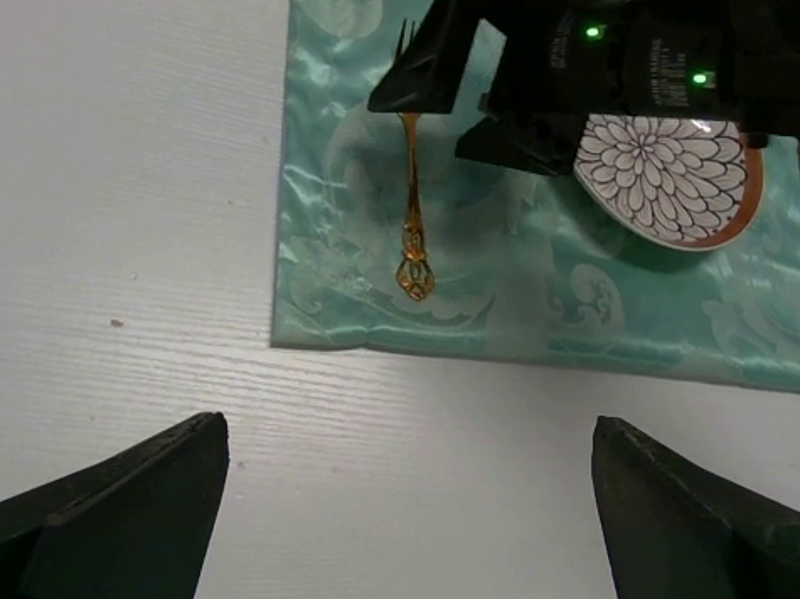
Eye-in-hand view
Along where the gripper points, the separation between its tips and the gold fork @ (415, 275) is 0.24 meters.
